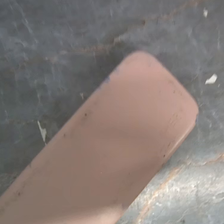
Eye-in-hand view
Not the pixel distance, the real one: how far is the spot at 116,149 from the pink case at 91,161?
~1.8 centimeters

How much distance separates the camera from the pink case at 91,161?
~13.8 centimeters

The spot at 116,149 — depth?
~13.6 centimeters

please estimate depth for the spot at 126,7
~16.8 centimeters

Quick one: depth of the spot at 44,66?
~17.3 centimeters

Measure the spot at 30,126 to the spot at 58,82, straight line.
~3.8 centimeters

